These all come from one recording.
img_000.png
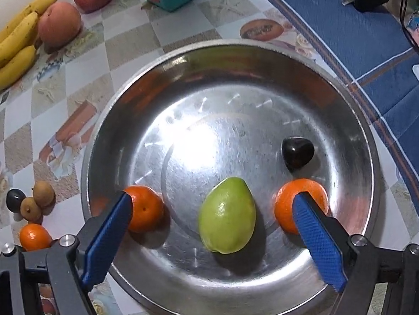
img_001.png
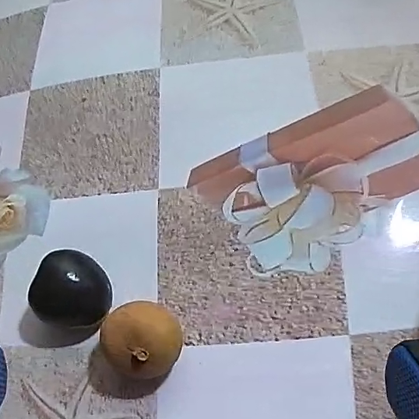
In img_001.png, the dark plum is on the left.
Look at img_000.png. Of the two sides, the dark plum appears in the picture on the right.
